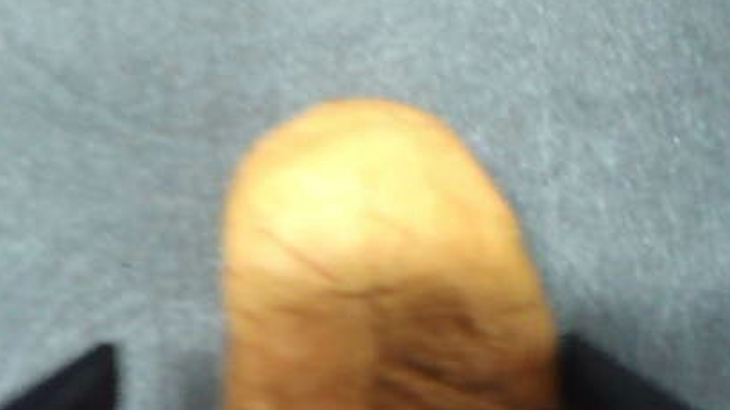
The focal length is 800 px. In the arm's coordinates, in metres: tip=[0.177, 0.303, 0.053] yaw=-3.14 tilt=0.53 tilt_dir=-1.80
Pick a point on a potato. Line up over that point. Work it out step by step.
Potato: at (383, 355)
Going straight down, the gripper lands at: (342, 366)
Gap right in the image ≈ 0.004 m
Gap up in the image ≈ 0.003 m
Image right, in the arm's axes = (cos(yaw), sin(yaw)) = (cos(-3.14), sin(-3.14)) = (-1.000, -0.002)
Image up, in the arm's axes = (-sin(yaw), cos(yaw)) = (0.002, -1.000)
Move = gap right · image right + gap up · image up = 0.004 · (-1.000, -0.002) + 0.003 · (0.002, -1.000) = (-0.004, -0.003) m
Target = tip + move = (0.177, 0.303) + (-0.004, -0.003) = (0.173, 0.300) m
Distance to move = √((-0.004)² + (-0.003)²) = 0.005 m
Lined up to begin with (within 0.02 m)? 0.005 < 0.02, so yes
